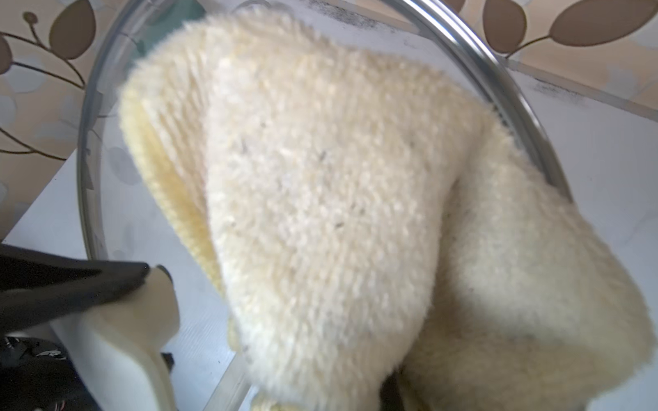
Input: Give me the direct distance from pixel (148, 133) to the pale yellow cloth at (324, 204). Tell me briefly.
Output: It's about 4.7 centimeters.
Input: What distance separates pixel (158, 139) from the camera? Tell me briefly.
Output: Close to 7.1 centimeters.
